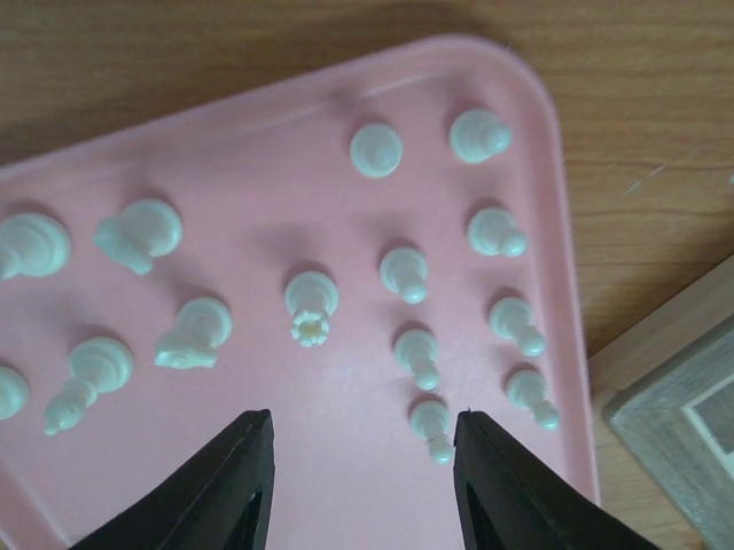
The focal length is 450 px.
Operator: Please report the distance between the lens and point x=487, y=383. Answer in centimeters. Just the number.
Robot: 17.2
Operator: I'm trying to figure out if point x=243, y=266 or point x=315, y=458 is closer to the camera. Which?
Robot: point x=243, y=266
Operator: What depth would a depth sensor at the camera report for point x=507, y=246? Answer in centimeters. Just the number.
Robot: 13.0
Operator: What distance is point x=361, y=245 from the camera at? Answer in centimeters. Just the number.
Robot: 14.9
